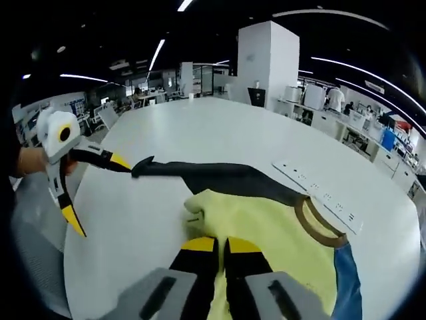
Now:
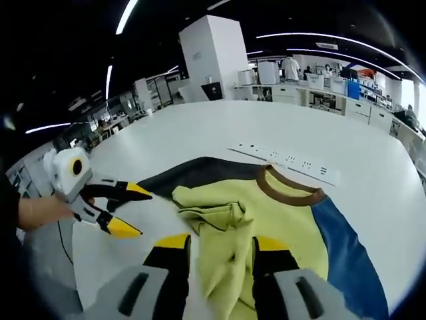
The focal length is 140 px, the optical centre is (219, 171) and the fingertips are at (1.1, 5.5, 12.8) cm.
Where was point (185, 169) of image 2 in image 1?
[220, 172]
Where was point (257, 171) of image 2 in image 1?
[297, 199]
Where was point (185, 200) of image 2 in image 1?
[213, 204]
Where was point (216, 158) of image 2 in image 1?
[262, 172]
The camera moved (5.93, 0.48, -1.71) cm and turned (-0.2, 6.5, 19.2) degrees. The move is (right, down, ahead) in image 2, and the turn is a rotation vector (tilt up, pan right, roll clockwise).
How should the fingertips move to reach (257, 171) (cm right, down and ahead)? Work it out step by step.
Same point in image 1: (297, 199)
Lens distortion: too large to triangulate
Estimated depth ≈ 28.7 cm
Right of the camera ≈ 8.1 cm
Down from the camera ≈ 0.1 cm
From the fingertips = (right, down, depth) − fingertips = (8.1, 0.1, 28.7) − (1.1, 5.5, 12.8) = (7.0, -5.4, 15.9) cm
Between the fingers? no
